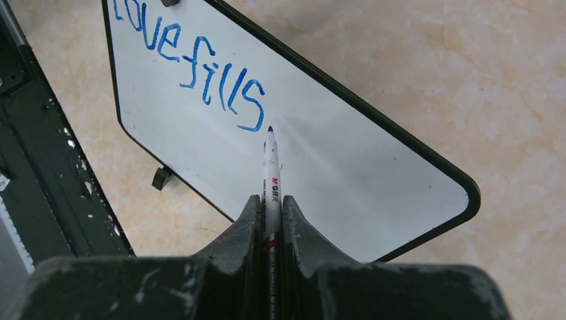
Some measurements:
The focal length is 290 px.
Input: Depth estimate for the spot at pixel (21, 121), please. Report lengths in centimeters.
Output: Roughly 36.7 centimeters.
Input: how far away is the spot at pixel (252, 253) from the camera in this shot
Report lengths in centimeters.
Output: Estimated at 7.6 centimeters.
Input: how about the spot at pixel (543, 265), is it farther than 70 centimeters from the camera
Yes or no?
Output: No
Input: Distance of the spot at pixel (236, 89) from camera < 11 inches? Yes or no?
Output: Yes
